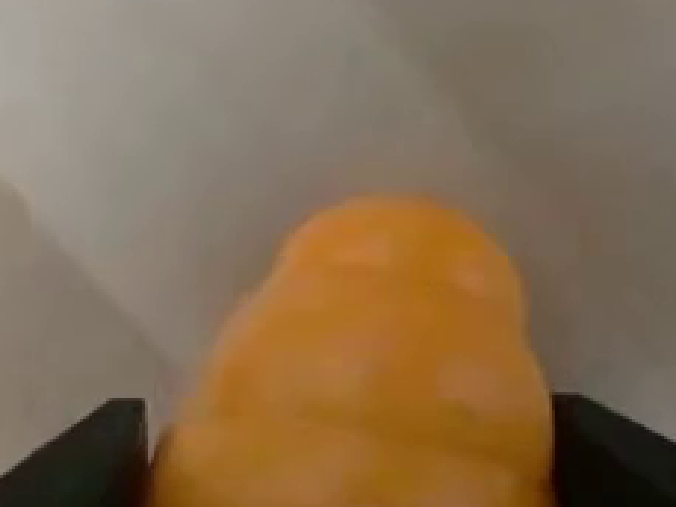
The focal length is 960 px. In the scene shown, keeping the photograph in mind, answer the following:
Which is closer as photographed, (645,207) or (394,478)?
(394,478)

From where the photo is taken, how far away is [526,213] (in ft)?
0.37

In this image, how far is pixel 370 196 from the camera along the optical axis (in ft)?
0.37

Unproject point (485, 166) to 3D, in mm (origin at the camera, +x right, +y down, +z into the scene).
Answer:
(17, -10, 111)

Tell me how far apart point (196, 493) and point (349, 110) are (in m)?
0.05

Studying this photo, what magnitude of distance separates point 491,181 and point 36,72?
0.06m

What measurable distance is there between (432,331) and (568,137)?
3.2 cm

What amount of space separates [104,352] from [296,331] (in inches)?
1.60

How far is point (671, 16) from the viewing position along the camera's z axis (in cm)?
10.6

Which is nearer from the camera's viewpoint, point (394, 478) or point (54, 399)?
point (394, 478)

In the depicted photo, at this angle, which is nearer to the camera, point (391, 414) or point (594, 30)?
point (391, 414)

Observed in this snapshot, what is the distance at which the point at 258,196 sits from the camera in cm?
11.4

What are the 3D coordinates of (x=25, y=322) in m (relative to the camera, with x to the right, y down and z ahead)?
(-0.041, 0.009, 0.121)

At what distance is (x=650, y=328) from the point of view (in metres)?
0.12

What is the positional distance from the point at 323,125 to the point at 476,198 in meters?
0.02

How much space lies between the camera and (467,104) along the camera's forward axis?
11.0 centimetres

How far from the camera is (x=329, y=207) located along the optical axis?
11.4 centimetres

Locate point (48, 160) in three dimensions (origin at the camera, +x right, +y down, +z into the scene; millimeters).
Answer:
(-36, -11, 115)

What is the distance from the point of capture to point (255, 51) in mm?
110

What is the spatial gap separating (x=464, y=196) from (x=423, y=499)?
41mm

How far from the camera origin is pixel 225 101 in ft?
0.37
